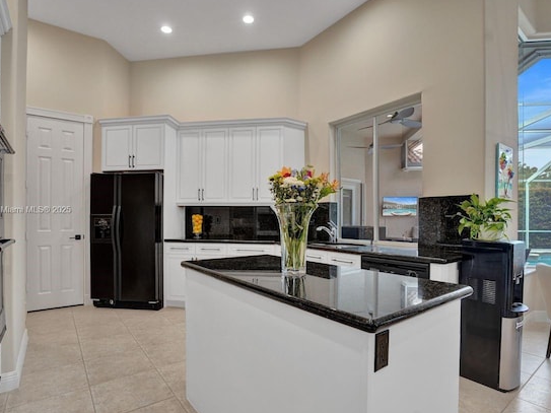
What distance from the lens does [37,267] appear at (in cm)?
422

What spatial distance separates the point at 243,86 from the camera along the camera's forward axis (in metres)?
5.07

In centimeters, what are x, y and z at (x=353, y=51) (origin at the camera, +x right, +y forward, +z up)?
(93, 411, 186)

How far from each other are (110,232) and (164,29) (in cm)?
276

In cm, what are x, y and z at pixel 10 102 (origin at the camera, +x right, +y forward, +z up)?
(-192, 243, 75)

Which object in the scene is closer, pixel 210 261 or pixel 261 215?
pixel 210 261

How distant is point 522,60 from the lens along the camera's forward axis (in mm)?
3855

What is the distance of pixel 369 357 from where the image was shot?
1049 mm

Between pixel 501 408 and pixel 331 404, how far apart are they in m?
1.72

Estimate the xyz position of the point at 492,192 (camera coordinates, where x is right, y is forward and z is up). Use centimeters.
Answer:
(185, 293, 12)

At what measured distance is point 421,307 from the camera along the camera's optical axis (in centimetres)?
119

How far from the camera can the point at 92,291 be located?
4.34m

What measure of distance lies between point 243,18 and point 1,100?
2939mm

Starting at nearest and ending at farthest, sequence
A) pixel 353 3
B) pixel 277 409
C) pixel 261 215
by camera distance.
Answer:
pixel 277 409, pixel 353 3, pixel 261 215

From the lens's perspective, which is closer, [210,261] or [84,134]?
[210,261]

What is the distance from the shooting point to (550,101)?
3972 millimetres

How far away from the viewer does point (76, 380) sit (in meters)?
2.50

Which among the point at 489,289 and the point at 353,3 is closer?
the point at 489,289

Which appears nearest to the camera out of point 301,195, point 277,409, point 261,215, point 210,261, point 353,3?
point 277,409

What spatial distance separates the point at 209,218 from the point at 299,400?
3924mm

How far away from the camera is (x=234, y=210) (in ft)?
16.4

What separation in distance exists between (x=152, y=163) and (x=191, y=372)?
3.05 meters

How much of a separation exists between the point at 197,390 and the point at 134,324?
2.04 m
